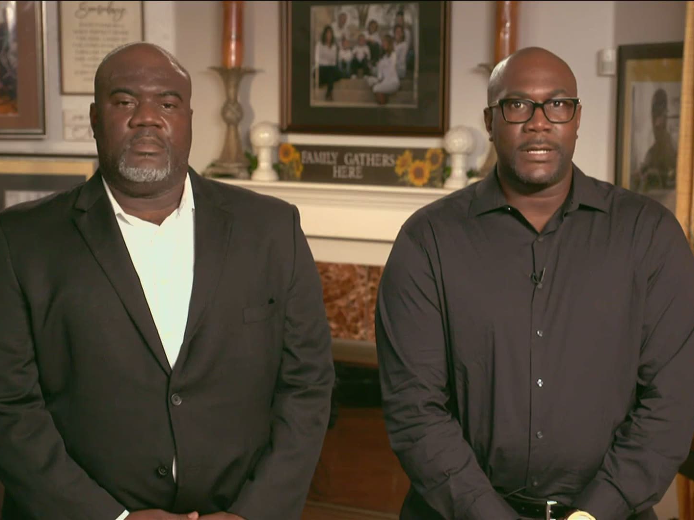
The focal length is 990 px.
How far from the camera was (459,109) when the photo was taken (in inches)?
205

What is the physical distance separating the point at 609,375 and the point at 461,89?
132 inches

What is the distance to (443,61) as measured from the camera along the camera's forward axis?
5175 millimetres

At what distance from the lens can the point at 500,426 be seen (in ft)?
6.68

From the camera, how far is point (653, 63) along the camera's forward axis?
4549 millimetres

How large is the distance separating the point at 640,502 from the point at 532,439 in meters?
0.26

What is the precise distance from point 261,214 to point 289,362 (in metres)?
0.31

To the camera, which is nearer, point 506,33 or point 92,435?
point 92,435

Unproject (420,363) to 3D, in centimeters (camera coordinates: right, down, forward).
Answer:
(16, 22, 208)

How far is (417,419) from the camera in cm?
206

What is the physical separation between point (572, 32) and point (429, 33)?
74cm

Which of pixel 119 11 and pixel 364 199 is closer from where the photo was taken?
pixel 119 11

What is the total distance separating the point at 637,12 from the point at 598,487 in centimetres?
323

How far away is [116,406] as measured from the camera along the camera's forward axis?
1908 millimetres

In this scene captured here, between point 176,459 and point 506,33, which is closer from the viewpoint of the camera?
point 176,459

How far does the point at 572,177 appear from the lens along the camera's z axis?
7.07 feet

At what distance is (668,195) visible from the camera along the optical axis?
14.8ft

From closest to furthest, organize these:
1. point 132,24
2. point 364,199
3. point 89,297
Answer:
1. point 89,297
2. point 132,24
3. point 364,199

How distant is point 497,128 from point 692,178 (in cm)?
177

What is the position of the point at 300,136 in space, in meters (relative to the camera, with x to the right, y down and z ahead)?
(-0.26, -0.69, 5.56)

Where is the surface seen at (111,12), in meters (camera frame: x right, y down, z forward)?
(-1.02, -1.08, 4.29)

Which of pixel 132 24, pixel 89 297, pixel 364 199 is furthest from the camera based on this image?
pixel 364 199

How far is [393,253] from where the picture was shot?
2171mm
